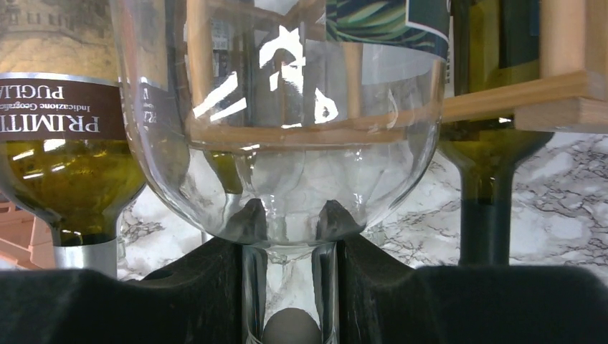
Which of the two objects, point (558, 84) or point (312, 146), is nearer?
point (312, 146)

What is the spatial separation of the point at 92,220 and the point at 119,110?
5.9 centimetres

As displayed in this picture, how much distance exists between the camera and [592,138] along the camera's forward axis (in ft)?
0.99

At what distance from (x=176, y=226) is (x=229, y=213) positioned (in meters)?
0.36

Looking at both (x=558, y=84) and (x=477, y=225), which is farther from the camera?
(x=477, y=225)

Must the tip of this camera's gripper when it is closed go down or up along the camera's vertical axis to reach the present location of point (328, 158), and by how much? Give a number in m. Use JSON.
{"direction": "up", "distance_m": 0.023}

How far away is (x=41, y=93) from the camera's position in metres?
0.13

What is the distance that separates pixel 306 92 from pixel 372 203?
39mm

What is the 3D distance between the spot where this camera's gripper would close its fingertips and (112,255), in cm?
10.8

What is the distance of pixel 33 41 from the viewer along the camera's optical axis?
0.13 m

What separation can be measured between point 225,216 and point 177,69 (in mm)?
42

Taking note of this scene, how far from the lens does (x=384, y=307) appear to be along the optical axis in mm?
49

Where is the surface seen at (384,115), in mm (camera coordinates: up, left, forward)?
(16, -22, 87)

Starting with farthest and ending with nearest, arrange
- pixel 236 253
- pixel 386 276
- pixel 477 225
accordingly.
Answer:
pixel 477 225 → pixel 236 253 → pixel 386 276

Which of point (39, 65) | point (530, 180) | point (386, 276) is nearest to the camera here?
point (386, 276)

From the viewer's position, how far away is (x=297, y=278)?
0.35 meters

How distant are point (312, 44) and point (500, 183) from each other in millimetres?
158

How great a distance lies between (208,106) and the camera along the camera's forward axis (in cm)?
8.0

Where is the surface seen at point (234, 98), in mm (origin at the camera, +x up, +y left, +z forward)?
(19, 18, 79)

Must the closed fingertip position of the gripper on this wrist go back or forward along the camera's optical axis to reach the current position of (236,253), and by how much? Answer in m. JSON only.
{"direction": "back", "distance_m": 0.051}

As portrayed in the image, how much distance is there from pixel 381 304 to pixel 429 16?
0.253ft

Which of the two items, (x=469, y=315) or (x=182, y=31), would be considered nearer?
(x=469, y=315)

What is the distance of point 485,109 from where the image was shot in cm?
12.6

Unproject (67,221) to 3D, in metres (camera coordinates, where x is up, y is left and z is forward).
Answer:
(-0.024, 0.120, 0.155)

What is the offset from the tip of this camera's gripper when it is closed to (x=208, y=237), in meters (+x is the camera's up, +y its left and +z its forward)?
(-0.063, 0.120, 0.252)

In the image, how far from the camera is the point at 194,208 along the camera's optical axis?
0.09m

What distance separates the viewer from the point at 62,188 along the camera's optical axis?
0.15 meters
